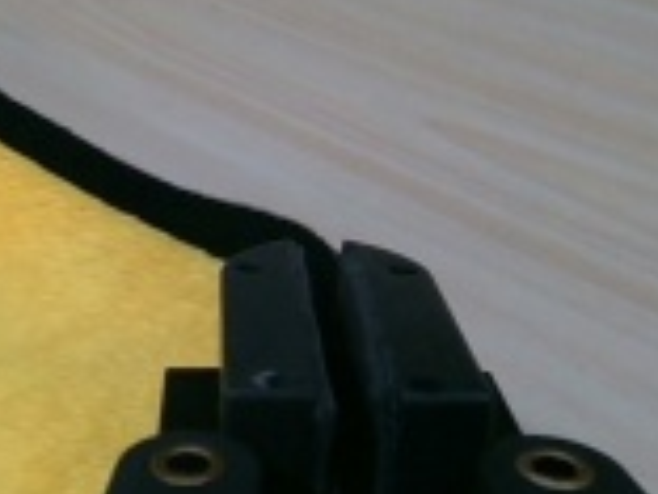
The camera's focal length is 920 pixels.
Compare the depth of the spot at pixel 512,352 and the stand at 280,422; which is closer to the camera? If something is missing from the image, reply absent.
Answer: absent
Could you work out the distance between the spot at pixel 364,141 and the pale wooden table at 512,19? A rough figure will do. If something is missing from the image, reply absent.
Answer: 5 cm
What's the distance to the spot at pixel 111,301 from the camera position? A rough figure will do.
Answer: That's 17 cm.
